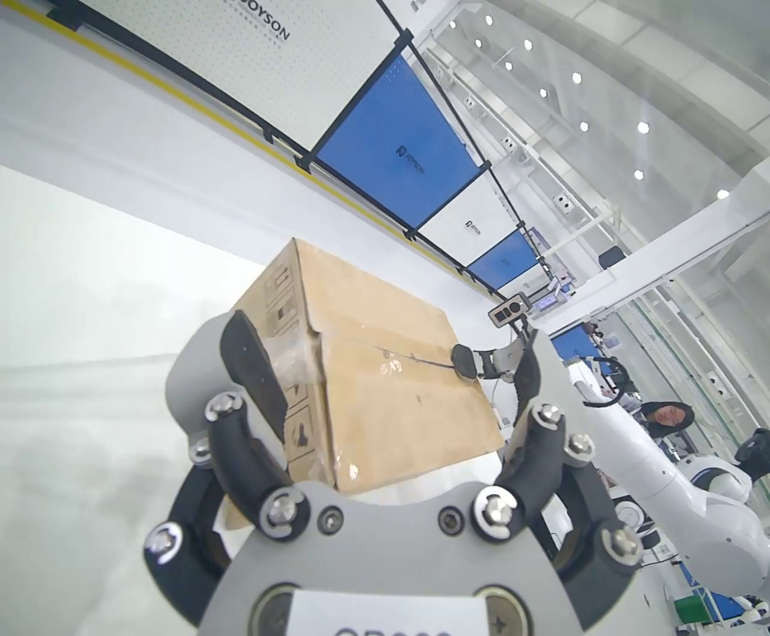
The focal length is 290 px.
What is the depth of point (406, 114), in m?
2.213
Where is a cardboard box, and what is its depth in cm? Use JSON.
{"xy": [381, 409], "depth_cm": 26.0}
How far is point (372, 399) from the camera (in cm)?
25.8
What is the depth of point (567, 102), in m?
7.964
